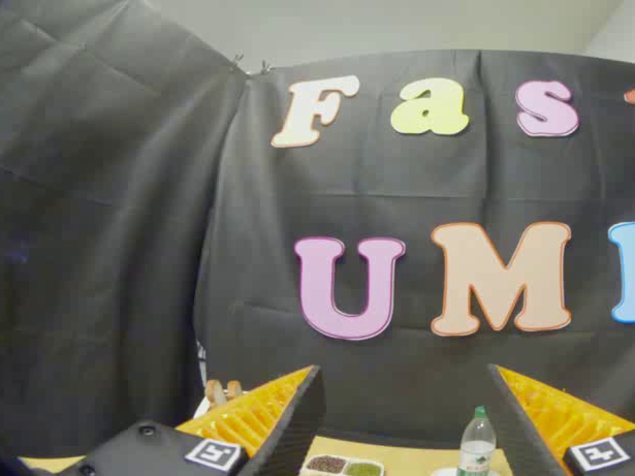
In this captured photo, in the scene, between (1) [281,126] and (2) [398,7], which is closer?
(1) [281,126]

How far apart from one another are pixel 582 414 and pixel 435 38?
3331mm

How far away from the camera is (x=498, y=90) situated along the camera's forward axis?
0.906 meters

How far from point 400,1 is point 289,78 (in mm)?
1847

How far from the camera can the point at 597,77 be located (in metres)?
0.741

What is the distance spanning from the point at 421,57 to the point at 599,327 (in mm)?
1223

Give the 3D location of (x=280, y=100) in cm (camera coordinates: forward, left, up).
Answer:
(127.5, 18.3, 62.7)

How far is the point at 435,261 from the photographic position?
821 millimetres

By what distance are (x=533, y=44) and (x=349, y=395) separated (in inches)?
138.01

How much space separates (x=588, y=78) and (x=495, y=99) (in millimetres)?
383

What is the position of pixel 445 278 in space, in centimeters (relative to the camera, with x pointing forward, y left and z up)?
(79.5, -31.5, -11.8)

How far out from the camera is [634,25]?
3.709ft

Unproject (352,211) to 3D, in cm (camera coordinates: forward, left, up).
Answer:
(96.6, -9.9, 8.8)

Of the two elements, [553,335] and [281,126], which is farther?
[281,126]

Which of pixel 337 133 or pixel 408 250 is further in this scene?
pixel 337 133

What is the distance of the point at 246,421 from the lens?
9.8 centimetres

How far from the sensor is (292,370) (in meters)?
0.887

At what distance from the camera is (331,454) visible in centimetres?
62.2

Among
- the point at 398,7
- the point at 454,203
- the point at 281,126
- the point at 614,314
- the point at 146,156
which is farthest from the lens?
the point at 398,7

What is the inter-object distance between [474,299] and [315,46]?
9.955 feet

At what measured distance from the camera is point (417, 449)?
24.87 inches

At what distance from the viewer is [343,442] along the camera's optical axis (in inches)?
27.49

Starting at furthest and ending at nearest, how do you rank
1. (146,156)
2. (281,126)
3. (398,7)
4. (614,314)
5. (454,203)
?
1. (398,7)
2. (281,126)
3. (146,156)
4. (454,203)
5. (614,314)
